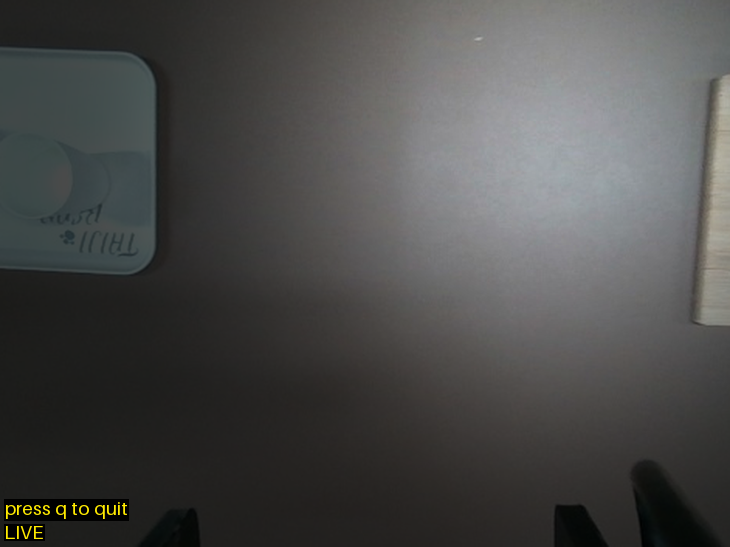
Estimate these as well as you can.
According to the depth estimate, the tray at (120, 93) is 63 cm from the camera.
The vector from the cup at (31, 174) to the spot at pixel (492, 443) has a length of 52 cm.
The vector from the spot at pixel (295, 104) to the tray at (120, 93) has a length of 18 cm.
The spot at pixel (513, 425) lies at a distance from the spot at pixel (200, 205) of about 39 cm.
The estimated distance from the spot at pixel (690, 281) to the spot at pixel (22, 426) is 72 cm.
